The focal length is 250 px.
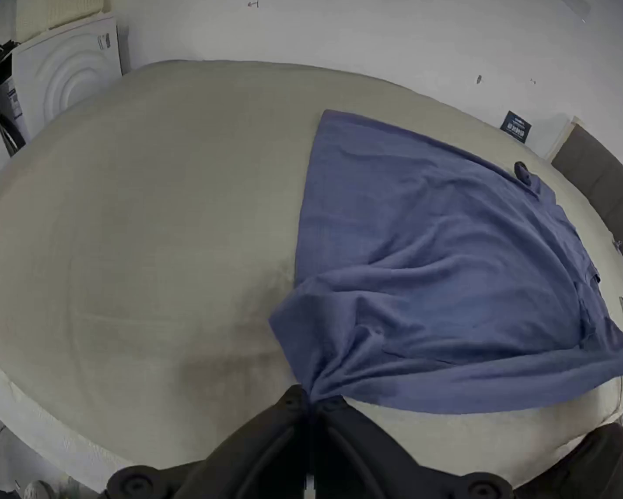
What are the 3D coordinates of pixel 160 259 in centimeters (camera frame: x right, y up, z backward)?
(-12.5, -0.5, -18.2)

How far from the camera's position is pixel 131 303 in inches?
6.05

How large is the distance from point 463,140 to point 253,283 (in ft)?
2.06

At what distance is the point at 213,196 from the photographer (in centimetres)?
23.6

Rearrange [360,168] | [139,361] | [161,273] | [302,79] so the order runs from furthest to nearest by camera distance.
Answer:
[302,79], [360,168], [161,273], [139,361]

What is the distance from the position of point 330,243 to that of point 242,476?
0.18 meters

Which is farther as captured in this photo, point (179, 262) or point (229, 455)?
point (179, 262)

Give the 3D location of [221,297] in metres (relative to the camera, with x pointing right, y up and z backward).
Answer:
(-0.065, -0.033, -0.170)

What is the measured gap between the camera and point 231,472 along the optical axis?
0.04 metres

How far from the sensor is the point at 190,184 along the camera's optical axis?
0.24 m

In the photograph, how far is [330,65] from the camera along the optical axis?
2.783 feet

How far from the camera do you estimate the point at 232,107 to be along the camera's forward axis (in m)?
0.40

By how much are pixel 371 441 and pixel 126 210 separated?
0.28 m

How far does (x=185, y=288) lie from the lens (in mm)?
169

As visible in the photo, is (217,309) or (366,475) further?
(217,309)

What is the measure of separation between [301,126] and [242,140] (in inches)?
4.09

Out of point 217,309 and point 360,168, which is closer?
point 217,309

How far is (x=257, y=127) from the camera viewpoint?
1.145 feet

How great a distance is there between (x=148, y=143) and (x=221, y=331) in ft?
1.03

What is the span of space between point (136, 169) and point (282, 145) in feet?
0.64

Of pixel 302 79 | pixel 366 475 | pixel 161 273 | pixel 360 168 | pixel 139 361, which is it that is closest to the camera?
pixel 366 475

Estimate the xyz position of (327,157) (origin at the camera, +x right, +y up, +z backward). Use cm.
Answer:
(2.0, 11.6, -30.1)

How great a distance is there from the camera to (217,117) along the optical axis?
366mm
